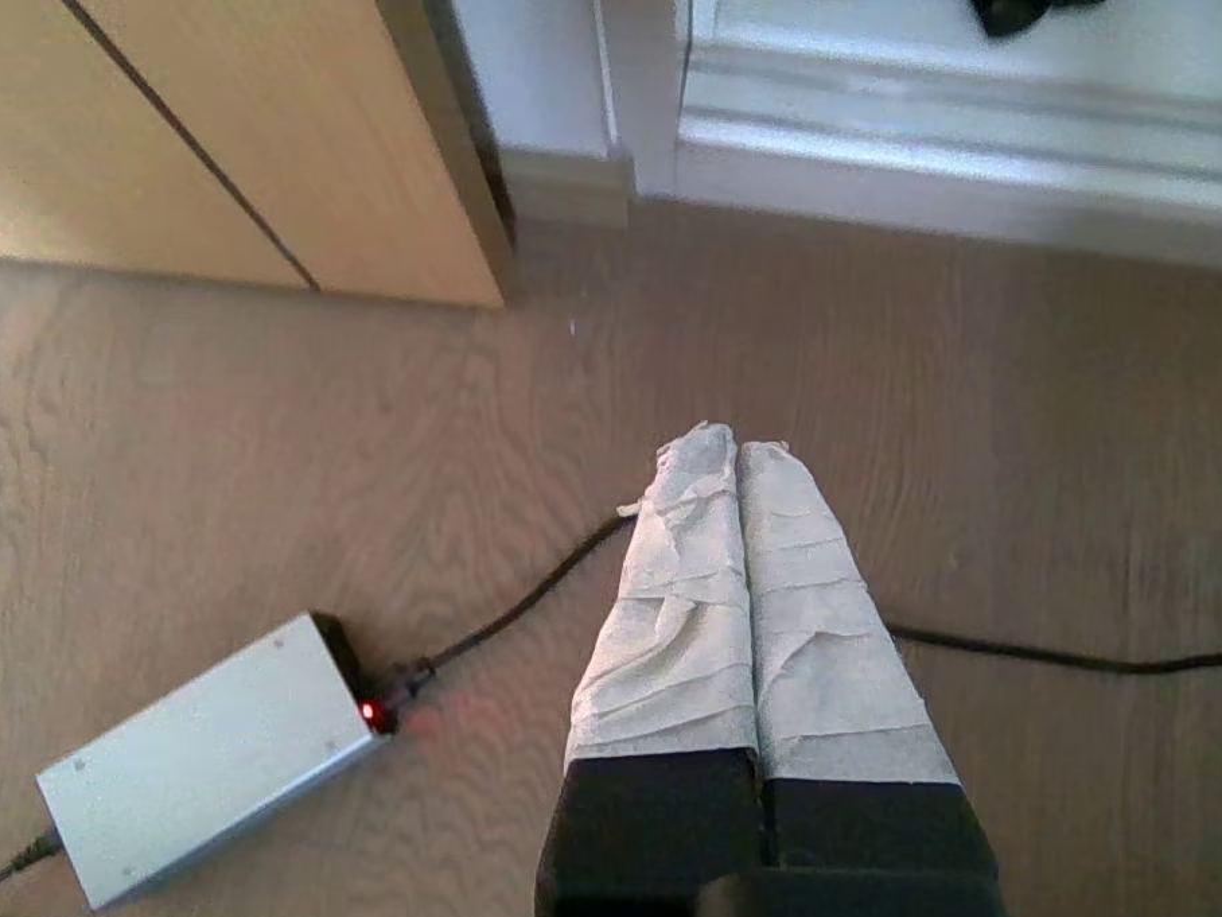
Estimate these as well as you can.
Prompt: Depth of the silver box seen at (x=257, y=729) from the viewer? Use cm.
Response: It's roughly 56.4 centimetres from the lens.

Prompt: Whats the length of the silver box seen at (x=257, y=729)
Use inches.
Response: Looks like 8.1 inches.

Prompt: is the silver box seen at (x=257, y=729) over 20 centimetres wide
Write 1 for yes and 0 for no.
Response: 0

